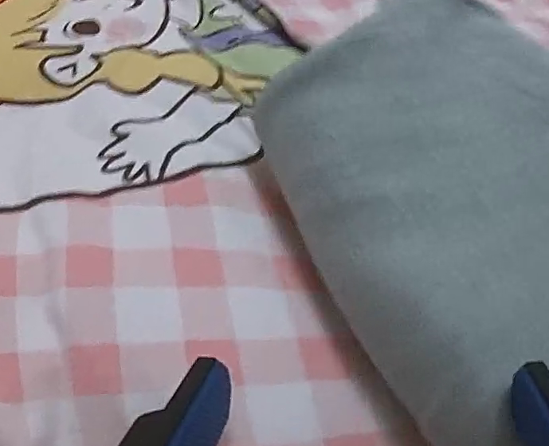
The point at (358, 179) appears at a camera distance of 15.9 cm.
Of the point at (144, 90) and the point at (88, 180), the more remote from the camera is the point at (144, 90).
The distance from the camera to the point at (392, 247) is 14.6 cm.
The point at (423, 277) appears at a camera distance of 13.8 cm.
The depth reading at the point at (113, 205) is 17.4 cm.
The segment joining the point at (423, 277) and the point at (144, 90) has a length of 15.1 cm.
